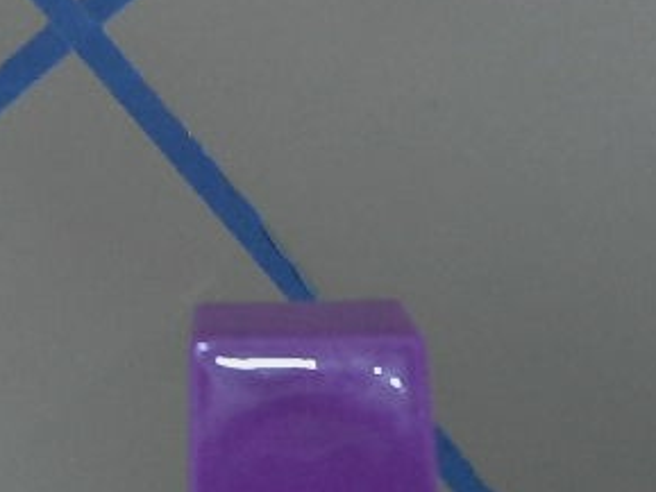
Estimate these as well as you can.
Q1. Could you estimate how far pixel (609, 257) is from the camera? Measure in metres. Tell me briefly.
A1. The distance from the camera to pixel (609, 257) is 0.331 metres.

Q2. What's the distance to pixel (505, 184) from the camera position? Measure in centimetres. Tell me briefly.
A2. The distance between the lens and pixel (505, 184) is 32.1 centimetres.

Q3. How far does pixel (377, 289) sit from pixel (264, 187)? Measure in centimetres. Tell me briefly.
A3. From pixel (264, 187) to pixel (377, 289) it is 4.6 centimetres.

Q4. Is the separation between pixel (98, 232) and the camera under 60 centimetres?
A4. Yep.

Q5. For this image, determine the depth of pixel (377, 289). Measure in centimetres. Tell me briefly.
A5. In camera coordinates, pixel (377, 289) has a depth of 31.9 centimetres.

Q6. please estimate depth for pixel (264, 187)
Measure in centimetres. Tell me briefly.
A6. Along the camera's viewing axis, pixel (264, 187) is 30.8 centimetres out.

